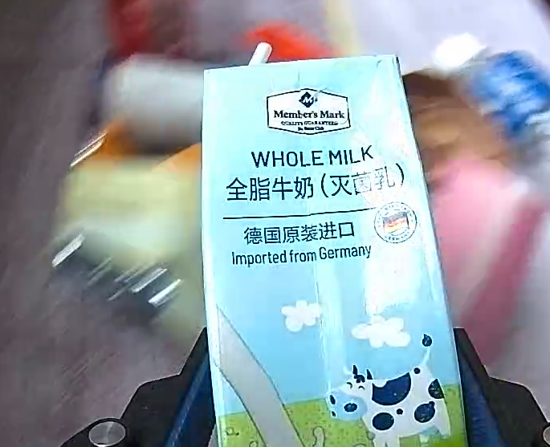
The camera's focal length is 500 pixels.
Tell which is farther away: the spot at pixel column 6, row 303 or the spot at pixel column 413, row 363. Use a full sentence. Comparing the spot at pixel column 6, row 303 with the spot at pixel column 413, row 363, the object at greater depth is the spot at pixel column 6, row 303.
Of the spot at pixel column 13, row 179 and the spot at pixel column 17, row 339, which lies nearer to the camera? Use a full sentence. Of the spot at pixel column 13, row 179 and the spot at pixel column 17, row 339, the camera is closer to the spot at pixel column 17, row 339.
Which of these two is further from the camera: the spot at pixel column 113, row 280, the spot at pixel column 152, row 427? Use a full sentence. Comparing how far the spot at pixel column 113, row 280 and the spot at pixel column 152, row 427 are from the camera, the farther is the spot at pixel column 113, row 280.
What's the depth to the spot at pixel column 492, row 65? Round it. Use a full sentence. The spot at pixel column 492, row 65 lies at roughly 12 in from the camera.
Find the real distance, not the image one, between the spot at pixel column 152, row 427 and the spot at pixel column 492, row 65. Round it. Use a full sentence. As the crow flies, the spot at pixel column 152, row 427 to the spot at pixel column 492, row 65 is 13 in.
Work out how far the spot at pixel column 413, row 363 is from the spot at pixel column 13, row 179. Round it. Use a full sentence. A string stretched from the spot at pixel column 413, row 363 to the spot at pixel column 13, row 179 would measure 11 in.
